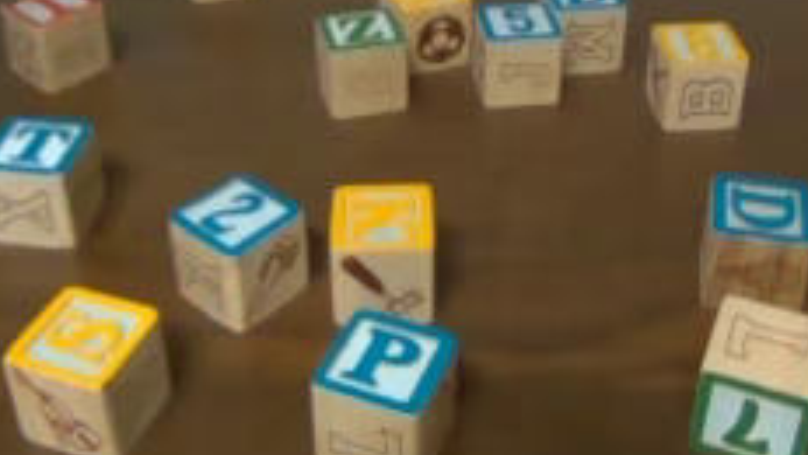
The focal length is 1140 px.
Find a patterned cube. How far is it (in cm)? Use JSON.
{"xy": [236, 229], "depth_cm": 33.4}
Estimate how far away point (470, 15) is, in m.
0.481
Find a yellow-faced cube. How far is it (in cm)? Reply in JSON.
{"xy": [694, 71], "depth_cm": 42.7}
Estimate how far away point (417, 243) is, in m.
0.332
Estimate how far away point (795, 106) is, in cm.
45.8
